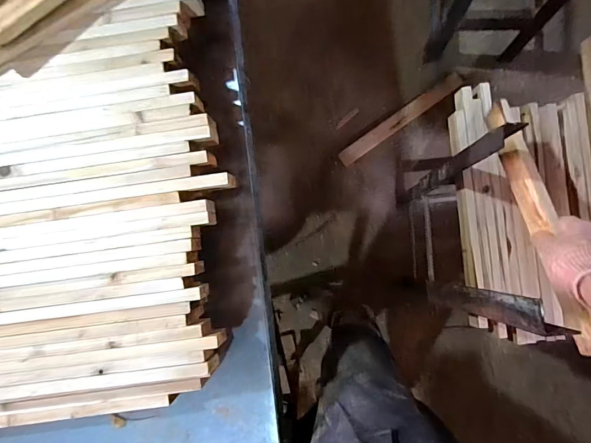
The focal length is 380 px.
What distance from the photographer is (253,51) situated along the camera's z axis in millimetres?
1389

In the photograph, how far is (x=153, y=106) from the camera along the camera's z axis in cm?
59.1

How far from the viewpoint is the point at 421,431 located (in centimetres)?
53.7

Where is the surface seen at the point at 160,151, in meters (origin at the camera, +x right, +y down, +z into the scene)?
(-0.211, -0.108, 0.591)

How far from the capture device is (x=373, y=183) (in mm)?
1266

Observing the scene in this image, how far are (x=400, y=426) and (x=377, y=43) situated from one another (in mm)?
1242

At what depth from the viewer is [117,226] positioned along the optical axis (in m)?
0.58

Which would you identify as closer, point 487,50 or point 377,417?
point 377,417

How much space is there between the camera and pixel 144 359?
578 millimetres

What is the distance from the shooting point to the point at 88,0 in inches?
23.35

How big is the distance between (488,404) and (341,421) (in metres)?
0.90

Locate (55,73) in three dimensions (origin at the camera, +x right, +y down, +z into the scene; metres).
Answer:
(-0.388, -0.240, 0.612)

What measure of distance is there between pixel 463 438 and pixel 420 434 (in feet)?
2.97

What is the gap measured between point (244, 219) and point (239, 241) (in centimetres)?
3.8

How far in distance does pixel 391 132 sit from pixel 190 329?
3.158 feet

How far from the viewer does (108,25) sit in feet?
1.96

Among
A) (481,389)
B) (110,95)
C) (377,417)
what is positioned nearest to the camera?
(377,417)

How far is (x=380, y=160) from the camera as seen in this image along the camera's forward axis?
49.85 inches

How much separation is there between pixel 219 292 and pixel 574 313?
55.0 centimetres

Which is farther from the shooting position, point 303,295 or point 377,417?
point 303,295

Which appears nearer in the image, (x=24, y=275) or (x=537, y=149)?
(x=24, y=275)

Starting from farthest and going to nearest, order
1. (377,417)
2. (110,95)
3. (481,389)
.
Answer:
(481,389), (110,95), (377,417)

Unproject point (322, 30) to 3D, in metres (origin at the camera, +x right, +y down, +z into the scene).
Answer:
(0.100, -0.714, 1.416)
